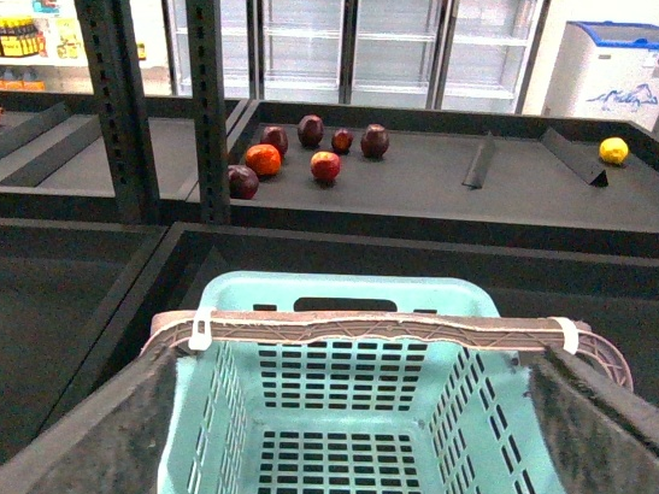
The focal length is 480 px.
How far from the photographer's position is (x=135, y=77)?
0.750 meters

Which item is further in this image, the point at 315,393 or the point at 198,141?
the point at 198,141

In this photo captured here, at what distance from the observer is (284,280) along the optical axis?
19.27 inches

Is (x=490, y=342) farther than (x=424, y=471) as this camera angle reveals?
No

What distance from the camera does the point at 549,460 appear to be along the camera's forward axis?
85 millimetres

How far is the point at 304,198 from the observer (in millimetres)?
1133

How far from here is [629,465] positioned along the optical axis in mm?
69

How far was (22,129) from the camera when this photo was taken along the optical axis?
1356 mm

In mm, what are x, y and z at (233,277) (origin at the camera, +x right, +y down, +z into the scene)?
(-98, 31, 485)

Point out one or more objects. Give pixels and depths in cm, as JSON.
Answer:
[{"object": "basket", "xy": [345, 292], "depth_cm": 49.3}]

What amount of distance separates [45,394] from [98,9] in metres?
0.515

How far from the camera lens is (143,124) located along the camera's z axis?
0.793m

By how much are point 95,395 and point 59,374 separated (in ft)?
1.753

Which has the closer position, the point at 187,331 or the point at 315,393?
the point at 187,331

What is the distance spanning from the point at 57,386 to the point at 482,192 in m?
1.010

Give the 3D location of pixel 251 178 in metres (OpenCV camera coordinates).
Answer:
(-0.171, -0.148, 1.042)

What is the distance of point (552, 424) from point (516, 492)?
334 mm

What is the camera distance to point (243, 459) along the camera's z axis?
501 mm
